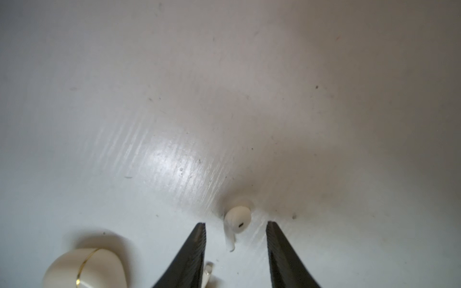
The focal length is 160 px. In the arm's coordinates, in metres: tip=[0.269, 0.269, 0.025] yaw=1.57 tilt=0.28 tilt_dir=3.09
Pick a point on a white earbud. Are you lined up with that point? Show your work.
White earbud: at (238, 216)
Spot straight below the gripper: (234, 219)
Offset right in the picture ≈ 0.003 m
Offset up in the picture ≈ 0.001 m
Picture right, in the arm's axes = (cos(yaw), sin(yaw)) = (cos(1.57), sin(1.57)) = (0.001, 1.000)
Picture up, in the arm's axes = (-sin(yaw), cos(yaw)) = (-1.000, 0.001)
Move = offset right × picture right + offset up × picture up = 0.003 × (0.001, 1.000) + 0.001 × (-1.000, 0.001) = (-0.001, 0.003) m
Target = tip + move = (0.269, 0.269) + (-0.001, 0.003) = (0.268, 0.272) m
Distance to move = √((-0.001)² + 0.003²) = 0.003 m
Lined up (within 0.02 m)? 0.003 < 0.02, so yes
